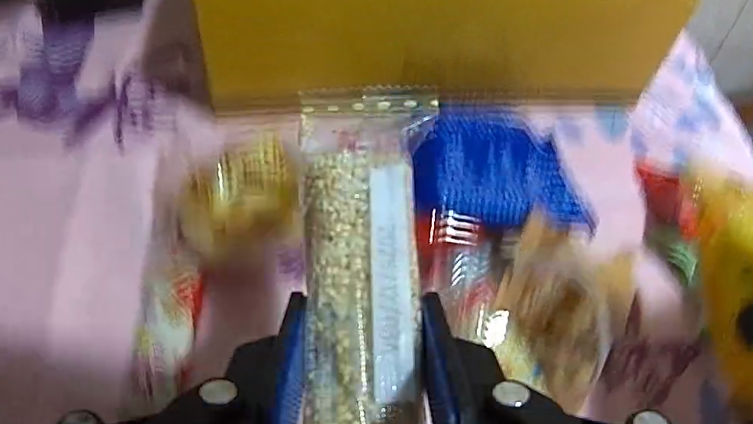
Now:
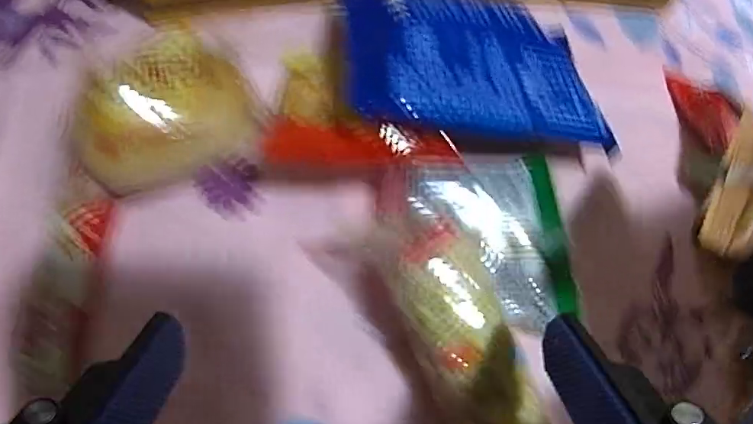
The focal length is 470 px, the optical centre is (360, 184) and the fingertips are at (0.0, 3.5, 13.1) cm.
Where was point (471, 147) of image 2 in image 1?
[489, 231]
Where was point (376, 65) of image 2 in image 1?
[422, 170]
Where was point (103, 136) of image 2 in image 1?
[203, 222]
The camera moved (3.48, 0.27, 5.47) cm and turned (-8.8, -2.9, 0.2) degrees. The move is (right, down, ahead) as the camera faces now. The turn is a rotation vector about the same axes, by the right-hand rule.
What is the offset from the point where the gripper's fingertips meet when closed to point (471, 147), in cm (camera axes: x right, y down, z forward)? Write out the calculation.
Same point in image 1: (489, 231)
Lens distortion: too large to triangulate
Depth ≈ 17.4 cm
Right of the camera = (x - centre x) × depth / focal length = (471 - 360) × 17.4 / 470 = 4.1 cm
Down from the camera = (y - centre y) × depth / focal length = (147 - 184) × 17.4 / 470 = -1.4 cm
Offset = (right, down, depth) - fingertips = (4.1, -1.4, 17.4) - (0.0, 3.5, 13.1) = (4.1, -4.9, 4.3) cm
Between the fingers? no
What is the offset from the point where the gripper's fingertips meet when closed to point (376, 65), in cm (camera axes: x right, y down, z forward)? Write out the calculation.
Same point in image 1: (422, 170)
Lens distortion: small
Corrected for the turn = (422, 170) rotated by (8.8, 2.9, -0.2) degrees = (448, 96)
Parallax in x = 448 - 376 = 72 px
Pixels from centre = 448 - 360 = 88 px
Depth = (focal length × move right - pixels from centre × move ahead) / parallax = (470 × 3.48 - 88 × 5.47) / 72 = (1635.6 - 481.36) / 72 = 1154.24 / 72 = 16.0 cm
Right of the camera = (x - centre x) × depth / focal length = (376 - 360) × 16.0 / 470 = 0.5 cm
Down from the camera = (y - centre y) × depth / focal length = (65 - 184) × 16.0 / 470 = -4.1 cm
Offset = (right, down, depth) - fingertips = (0.5, -4.1, 16.0) - (0.0, 3.5, 13.1) = (0.5, -7.6, 2.9) cm
Between the fingers? no
